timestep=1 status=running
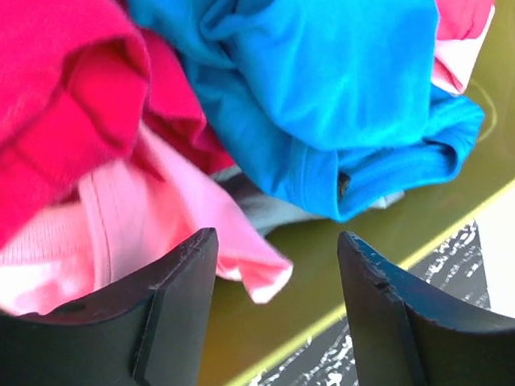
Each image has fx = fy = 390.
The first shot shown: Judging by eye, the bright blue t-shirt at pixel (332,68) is 174 millimeters from the camera.
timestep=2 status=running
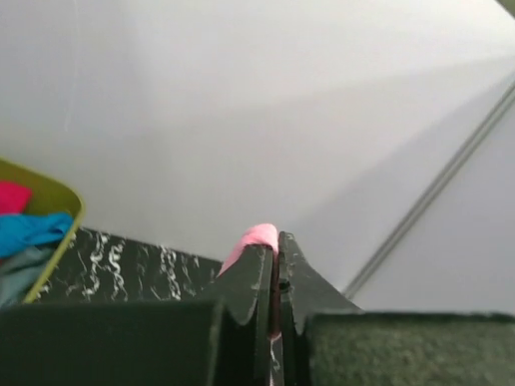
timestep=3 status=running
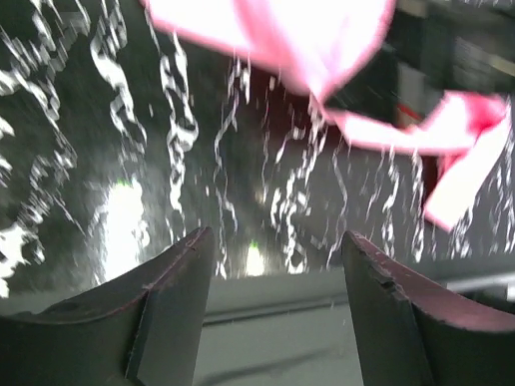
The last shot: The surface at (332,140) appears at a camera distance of 445 millimeters.
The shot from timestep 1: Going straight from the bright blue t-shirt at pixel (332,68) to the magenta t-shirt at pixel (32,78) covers 125 millimeters.
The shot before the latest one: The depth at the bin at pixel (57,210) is 772 millimeters.
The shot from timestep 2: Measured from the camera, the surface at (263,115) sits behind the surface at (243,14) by 132 millimeters.
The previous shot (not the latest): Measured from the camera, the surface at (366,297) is 1254 millimeters away.
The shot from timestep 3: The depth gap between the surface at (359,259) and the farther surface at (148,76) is 215 millimeters.
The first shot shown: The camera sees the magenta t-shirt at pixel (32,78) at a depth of 84 millimeters.
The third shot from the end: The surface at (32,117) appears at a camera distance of 92 millimeters.
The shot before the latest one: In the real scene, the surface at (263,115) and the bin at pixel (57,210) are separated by 466 millimeters, point to point.
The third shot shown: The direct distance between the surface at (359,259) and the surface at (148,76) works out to 276 millimeters.
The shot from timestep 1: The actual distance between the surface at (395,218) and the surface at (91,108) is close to 209 millimeters.
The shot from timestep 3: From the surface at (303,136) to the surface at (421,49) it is 191 millimeters.
